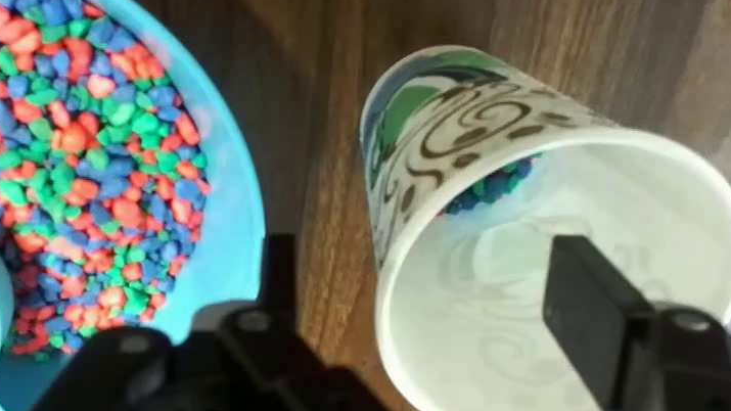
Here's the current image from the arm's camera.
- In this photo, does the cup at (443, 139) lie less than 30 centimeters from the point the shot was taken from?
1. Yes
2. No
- 1
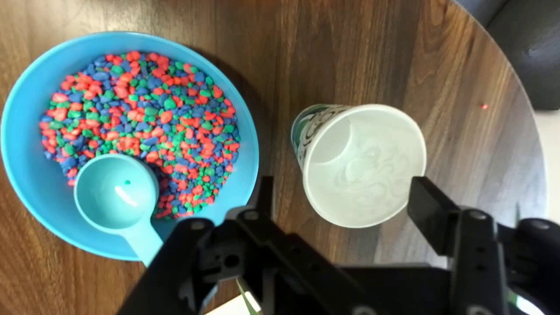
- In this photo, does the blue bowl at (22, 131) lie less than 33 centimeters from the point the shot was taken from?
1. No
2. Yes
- 2
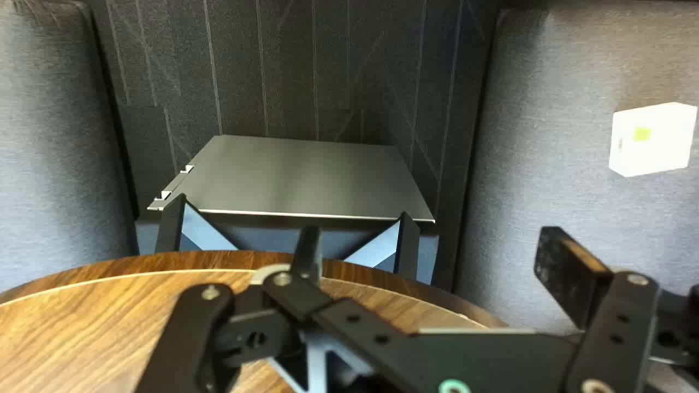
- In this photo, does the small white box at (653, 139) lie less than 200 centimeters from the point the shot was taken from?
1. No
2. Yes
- 2
